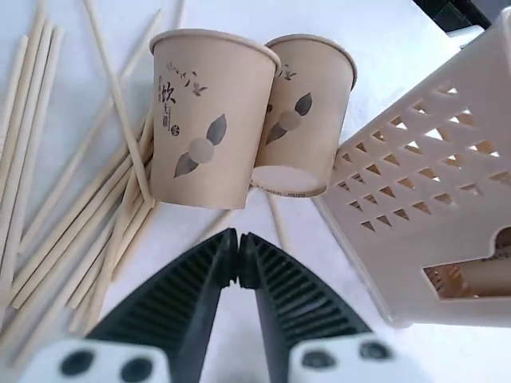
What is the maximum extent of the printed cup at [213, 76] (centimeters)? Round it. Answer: 8 cm
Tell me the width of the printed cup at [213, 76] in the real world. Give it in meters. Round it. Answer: 0.06 m
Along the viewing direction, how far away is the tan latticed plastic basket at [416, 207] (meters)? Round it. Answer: 0.21 m
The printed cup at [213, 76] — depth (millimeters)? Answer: 170 mm
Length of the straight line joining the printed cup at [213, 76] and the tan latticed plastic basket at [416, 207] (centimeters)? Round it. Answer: 14 cm
